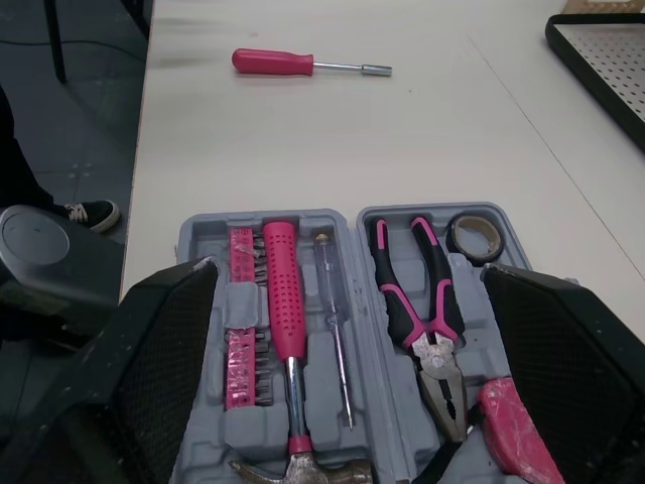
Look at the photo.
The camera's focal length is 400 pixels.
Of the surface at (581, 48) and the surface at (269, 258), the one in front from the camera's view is the surface at (269, 258).
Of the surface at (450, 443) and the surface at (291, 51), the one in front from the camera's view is the surface at (450, 443).
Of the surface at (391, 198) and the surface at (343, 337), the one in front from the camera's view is the surface at (343, 337).
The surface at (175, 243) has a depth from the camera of 292 mm.
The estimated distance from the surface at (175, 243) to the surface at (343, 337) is 143 mm.
